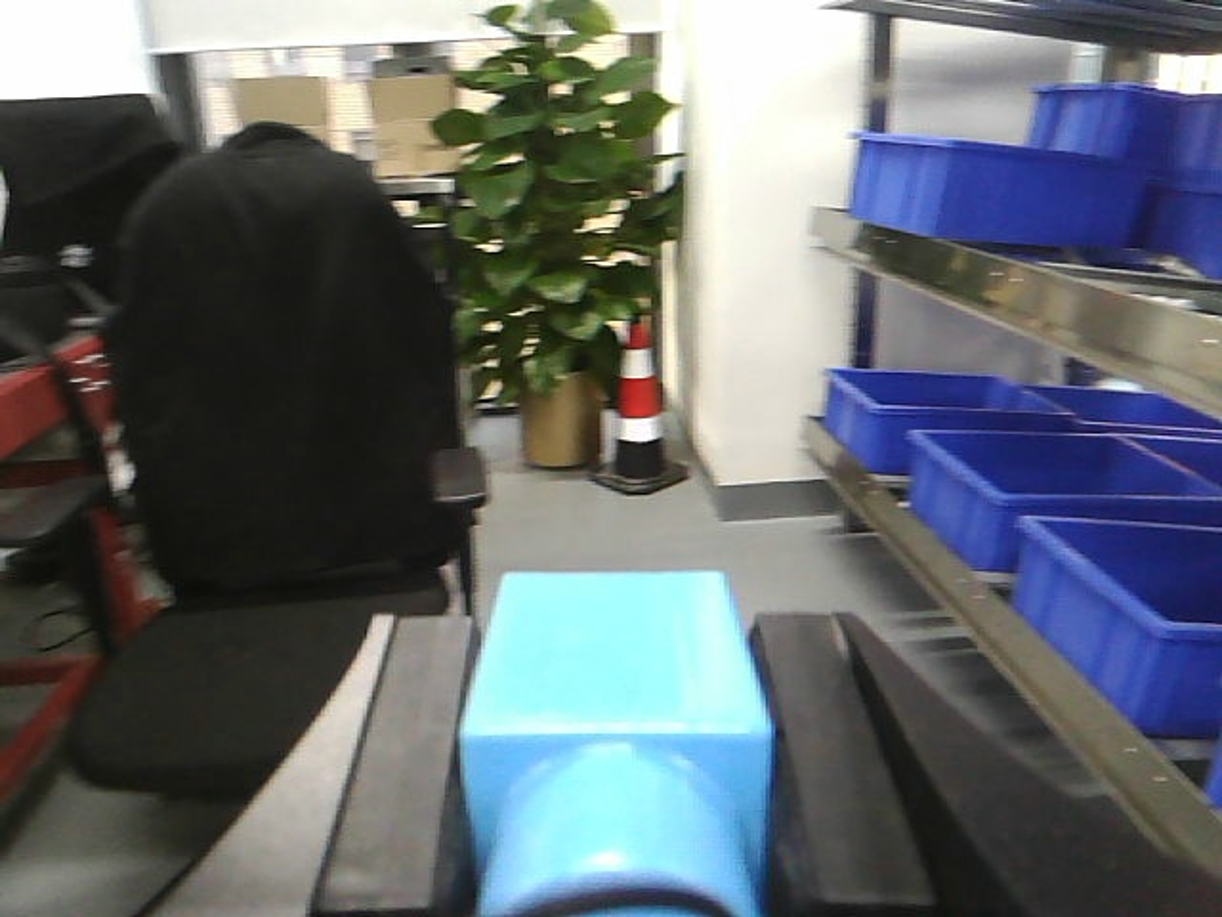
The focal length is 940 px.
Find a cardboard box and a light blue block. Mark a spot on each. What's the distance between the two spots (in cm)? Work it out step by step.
Cardboard box: pixel (405, 104), depth: about 286.4 cm
Light blue block: pixel (625, 667), depth: about 9.4 cm
Offset across the image: about 117.7 cm
Depth offset = 286.4 - 9.4 = 277.0 cm
Straight-line distance = sqrt(offset across the image^2 + depth offset^2) = sqrt(117.7^2 + 277.0^2) = 301.0 cm
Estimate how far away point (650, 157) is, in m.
2.974
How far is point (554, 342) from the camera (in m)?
2.926
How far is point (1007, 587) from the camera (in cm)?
165.4
